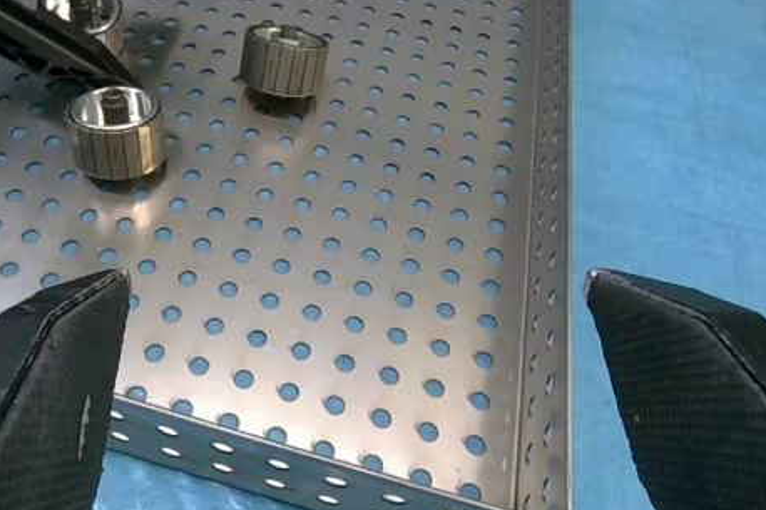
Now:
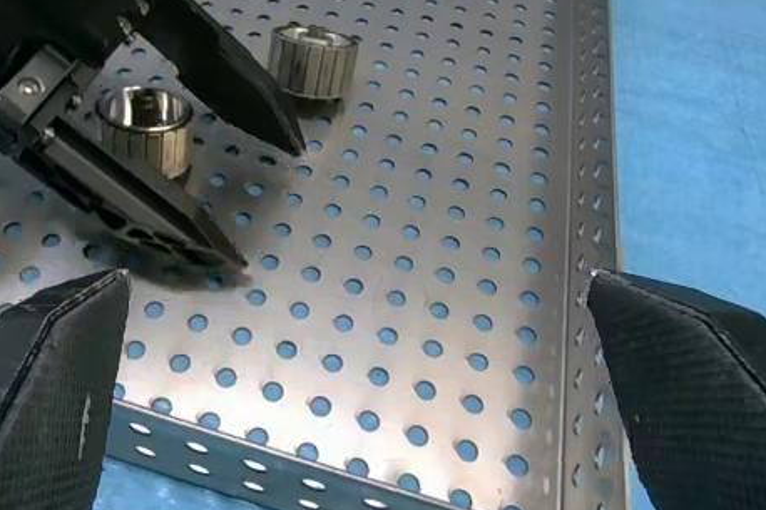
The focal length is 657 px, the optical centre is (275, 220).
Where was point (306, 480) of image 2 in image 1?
[272, 461]
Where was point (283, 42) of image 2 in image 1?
[256, 42]
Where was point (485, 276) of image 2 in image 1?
[449, 266]
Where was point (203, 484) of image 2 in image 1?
[175, 466]
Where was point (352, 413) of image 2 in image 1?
[319, 398]
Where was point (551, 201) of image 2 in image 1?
[513, 193]
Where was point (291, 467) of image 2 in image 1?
[261, 449]
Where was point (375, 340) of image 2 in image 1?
[342, 328]
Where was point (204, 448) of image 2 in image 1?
[175, 432]
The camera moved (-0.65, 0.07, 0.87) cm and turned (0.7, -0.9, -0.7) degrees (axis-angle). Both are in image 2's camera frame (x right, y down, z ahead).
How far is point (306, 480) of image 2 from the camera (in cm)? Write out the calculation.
Match in image 1: (272, 461)
Lens distortion: small
With the camera's turn undone = (272, 461) rotated by (-0.7, 0.9, 0.7) degrees = (279, 470)
Shift in x = 279 - 306 = -27 px
Pixels from centre = 279 - 275 = 4 px
Depth = (focal length * move right - pixels from centre * move ahead) / shift = (657 * (-0.65) - 4 * 0.87) / (-27) = (-427.05 - 3.48) / (-27) = -430.53 / (-27) = 15.9 cm
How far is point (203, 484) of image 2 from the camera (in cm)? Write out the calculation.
Match in image 1: (175, 466)
Lens distortion: small
With the camera's turn undone = (175, 466) rotated by (-0.7, 0.9, 0.7) degrees = (182, 473)
Shift in x = 182 - 203 = -21 px
Pixels from centre = 182 - 275 = -93 px
Depth = (focal length * move right - pixels from centre * move ahead) / shift = (657 * (-0.65) - (-93) * 0.87) / (-21) = (-427.05 - (-80.91)) / (-21) = -346.14 / (-21) = 16.5 cm
